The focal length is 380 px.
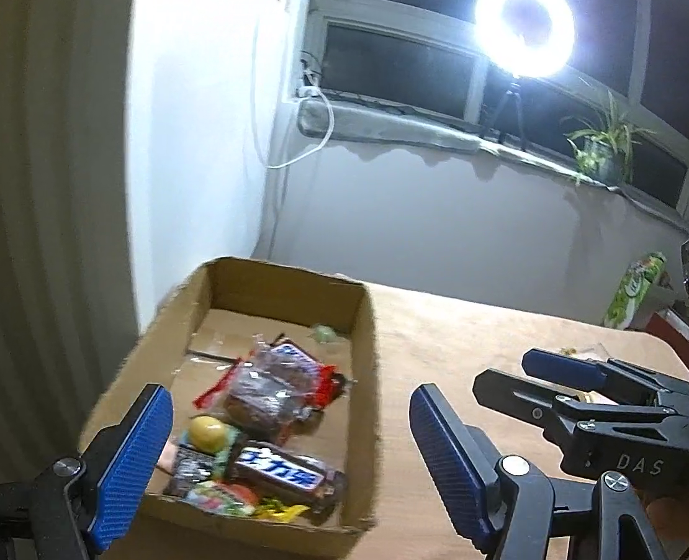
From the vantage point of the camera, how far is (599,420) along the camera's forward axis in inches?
4.77

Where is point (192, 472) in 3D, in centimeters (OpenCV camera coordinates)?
(-9.5, 12.4, 20.9)

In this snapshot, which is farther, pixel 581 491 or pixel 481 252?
pixel 481 252

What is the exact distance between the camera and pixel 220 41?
31.9 centimetres

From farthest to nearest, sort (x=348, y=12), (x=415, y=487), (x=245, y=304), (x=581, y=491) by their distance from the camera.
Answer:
1. (x=348, y=12)
2. (x=245, y=304)
3. (x=415, y=487)
4. (x=581, y=491)

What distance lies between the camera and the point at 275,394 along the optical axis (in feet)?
0.874

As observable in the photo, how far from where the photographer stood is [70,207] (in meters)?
0.194

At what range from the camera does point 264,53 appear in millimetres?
533

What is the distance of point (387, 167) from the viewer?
0.846 m

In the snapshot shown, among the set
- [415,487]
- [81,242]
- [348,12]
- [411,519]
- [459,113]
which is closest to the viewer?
[81,242]

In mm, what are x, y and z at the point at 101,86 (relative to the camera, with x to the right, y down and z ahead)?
(-130, -109, 160)

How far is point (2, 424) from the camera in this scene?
0.219 meters

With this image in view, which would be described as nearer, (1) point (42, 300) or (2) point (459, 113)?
(1) point (42, 300)

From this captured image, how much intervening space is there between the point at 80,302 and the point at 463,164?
82.9 centimetres

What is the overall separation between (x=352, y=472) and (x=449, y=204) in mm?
759

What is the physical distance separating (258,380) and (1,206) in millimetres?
243

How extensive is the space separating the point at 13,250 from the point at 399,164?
2.544 ft

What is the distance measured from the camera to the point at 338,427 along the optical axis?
0.291 m

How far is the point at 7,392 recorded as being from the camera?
0.229 metres

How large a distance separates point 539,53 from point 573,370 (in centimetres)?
91.9

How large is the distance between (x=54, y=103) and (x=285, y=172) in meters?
0.695

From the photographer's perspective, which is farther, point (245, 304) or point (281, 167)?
point (281, 167)

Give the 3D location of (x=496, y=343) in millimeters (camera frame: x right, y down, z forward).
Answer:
(193, 78, 450)
